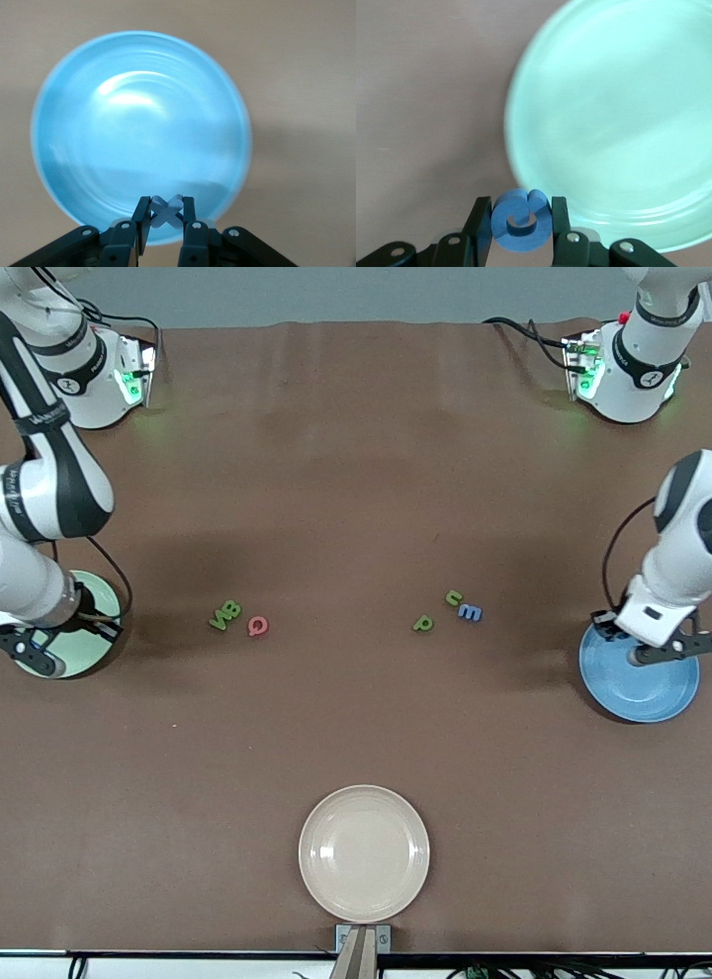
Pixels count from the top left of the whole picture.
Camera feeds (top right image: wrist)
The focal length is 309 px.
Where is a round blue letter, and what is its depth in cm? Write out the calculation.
Location: (519, 223)
Endpoints: (521, 189), (521, 252)
Span in the image = 252 − 189 = 63 px
Physical span ≈ 3.1 cm
Depth = focal length × physical span ÷ span in the image = 309 × 3.1 ÷ 63 = 15.2 cm
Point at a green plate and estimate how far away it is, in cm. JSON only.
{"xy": [659, 107], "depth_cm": 22.3}
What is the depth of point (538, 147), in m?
0.221
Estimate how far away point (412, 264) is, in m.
0.107
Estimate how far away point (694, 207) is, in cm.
23.5
